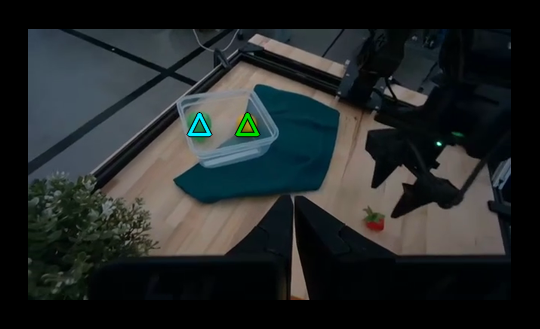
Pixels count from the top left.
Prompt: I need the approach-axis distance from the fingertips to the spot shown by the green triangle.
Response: It's 429 millimeters.

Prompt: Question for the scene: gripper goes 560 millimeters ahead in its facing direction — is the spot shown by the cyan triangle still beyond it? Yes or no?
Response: no

